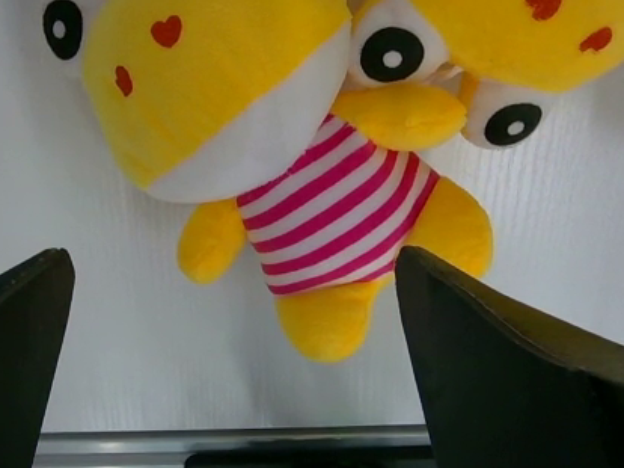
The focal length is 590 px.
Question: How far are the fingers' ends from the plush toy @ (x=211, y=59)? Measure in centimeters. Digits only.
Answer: 8.0

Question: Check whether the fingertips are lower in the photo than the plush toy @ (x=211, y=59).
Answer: yes

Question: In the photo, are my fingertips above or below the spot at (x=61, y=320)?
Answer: above

